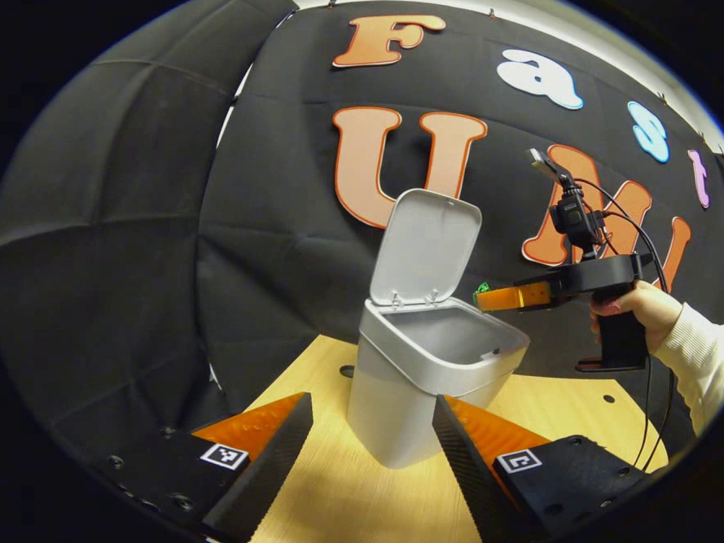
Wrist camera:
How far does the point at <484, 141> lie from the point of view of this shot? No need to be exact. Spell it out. Forty-four centimetres.
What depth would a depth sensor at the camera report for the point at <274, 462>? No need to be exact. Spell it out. Seven centimetres.
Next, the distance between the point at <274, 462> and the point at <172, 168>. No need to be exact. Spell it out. Fifty-eight centimetres.
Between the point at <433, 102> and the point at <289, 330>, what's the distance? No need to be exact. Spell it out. Seventy-six centimetres.
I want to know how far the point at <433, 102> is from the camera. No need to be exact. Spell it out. Forty-four centimetres.
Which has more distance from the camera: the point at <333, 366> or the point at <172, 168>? The point at <333, 366>.
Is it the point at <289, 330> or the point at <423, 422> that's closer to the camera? The point at <423, 422>.
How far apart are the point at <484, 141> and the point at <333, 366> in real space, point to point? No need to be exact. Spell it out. Seventy-one centimetres.
